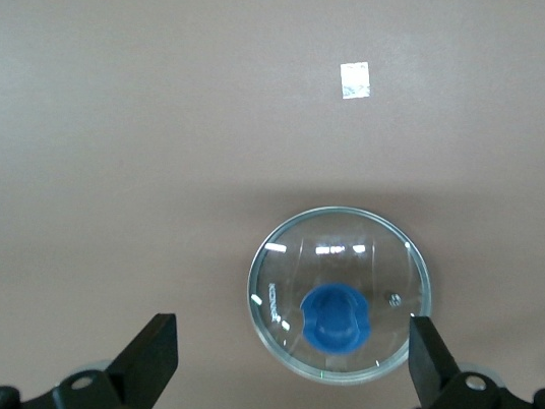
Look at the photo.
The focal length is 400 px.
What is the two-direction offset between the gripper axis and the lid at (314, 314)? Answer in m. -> 0.006 to the right / 0.068 down
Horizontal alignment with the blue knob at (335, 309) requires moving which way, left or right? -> right
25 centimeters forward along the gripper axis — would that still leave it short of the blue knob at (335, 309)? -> No.
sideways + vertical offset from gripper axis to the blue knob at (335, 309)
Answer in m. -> 0.023 to the right / 0.064 down
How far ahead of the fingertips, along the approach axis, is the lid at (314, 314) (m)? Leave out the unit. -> 0.156
